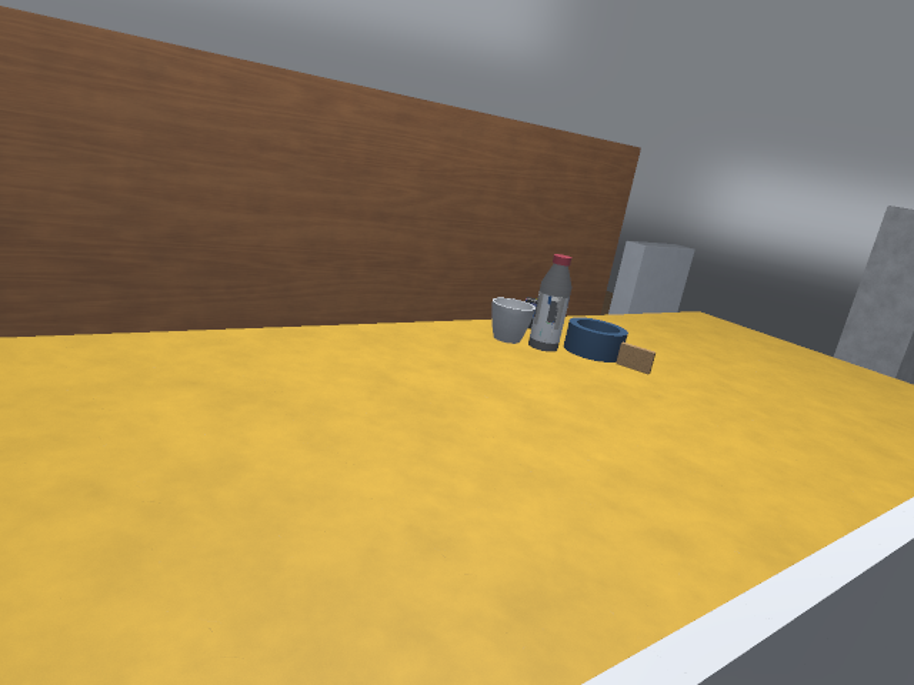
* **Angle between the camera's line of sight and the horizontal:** 17 deg
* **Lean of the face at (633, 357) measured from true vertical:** 0 deg
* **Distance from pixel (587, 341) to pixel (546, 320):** 3.1 in
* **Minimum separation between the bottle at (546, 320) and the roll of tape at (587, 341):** 0.6 in
